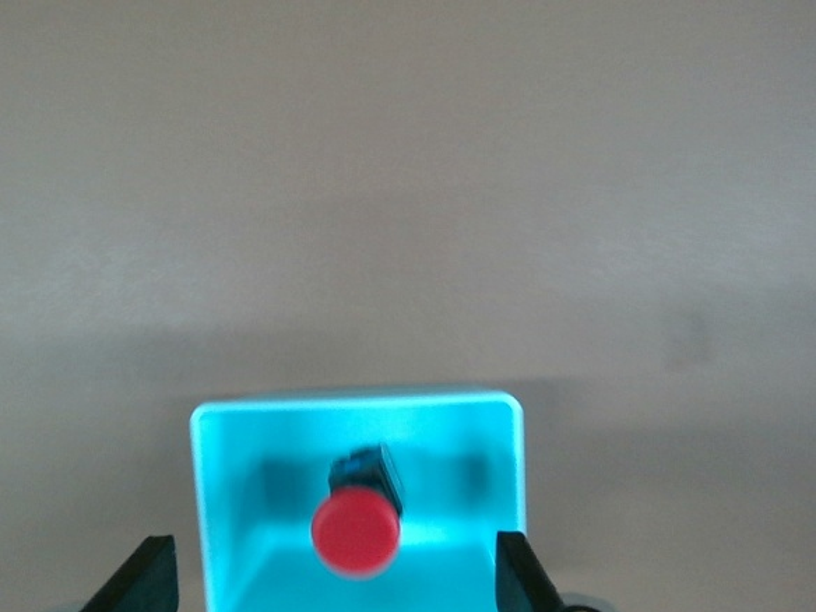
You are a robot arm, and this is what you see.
[request] How far forward, along the gripper's axis, is the red button at pixel <355, 530> from the tips of the jaws in cm? Round it. Write numbers in words.
[reply] Six centimetres
[request] Are the gripper and the red button at pixel <355, 530> aligned to within 1 centimetre?
[reply] Nope
